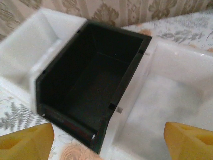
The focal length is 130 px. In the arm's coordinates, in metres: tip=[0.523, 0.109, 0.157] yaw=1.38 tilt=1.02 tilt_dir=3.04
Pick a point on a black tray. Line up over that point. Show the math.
Black tray: at (93, 83)
Going straight down, the gripper lands at: (118, 143)
Error right in the image ≈ -0.045 m
Error up in the image ≈ 0.111 m
Image right, in the arm's axes = (cos(yaw), sin(yaw)) = (cos(1.38), sin(1.38)) = (0.190, 0.982)
Image up, in the arm's axes = (-sin(yaw), cos(yaw)) = (-0.982, 0.190)
Move = error right × image right + error up × image up = -0.045 × (0.190, 0.982) + 0.111 × (-0.982, 0.190) = (-0.118, -0.023) m
Goal = tip + move = (0.523, 0.109) + (-0.118, -0.023) = (0.405, 0.086) m
Length of the move = √((-0.118)² + (-0.023)²) = 0.120 m
Lined up before moving (within 0.02 m)? 0.120 ≥ 0.02, so no
